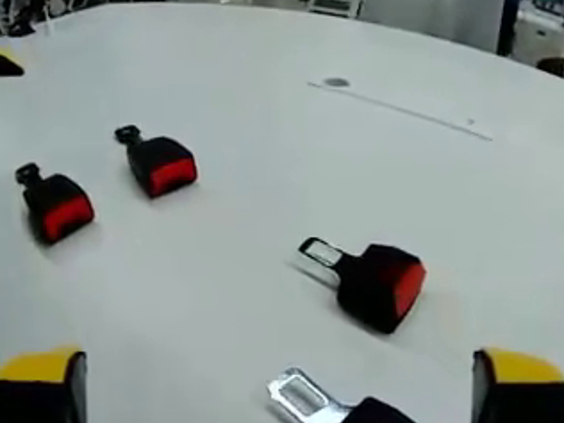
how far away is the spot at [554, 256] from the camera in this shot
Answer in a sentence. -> The spot at [554, 256] is at a depth of 27.3 cm.
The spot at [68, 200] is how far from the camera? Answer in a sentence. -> The photo places the spot at [68, 200] at a depth of 26.8 cm.
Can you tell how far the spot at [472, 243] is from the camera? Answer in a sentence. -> The distance between the lens and the spot at [472, 243] is 28.7 cm.
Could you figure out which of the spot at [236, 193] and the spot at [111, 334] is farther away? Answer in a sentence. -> Ranking the spot at [236, 193] and the spot at [111, 334] by depth, the farther comes out as the spot at [236, 193].
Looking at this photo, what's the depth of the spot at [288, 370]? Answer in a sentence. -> The spot at [288, 370] sits 19.4 cm from the camera.
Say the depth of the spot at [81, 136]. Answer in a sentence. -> The camera sees the spot at [81, 136] at a depth of 41.4 cm.
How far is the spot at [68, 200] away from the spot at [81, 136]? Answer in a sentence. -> A string stretched from the spot at [68, 200] to the spot at [81, 136] would measure 18.6 cm.
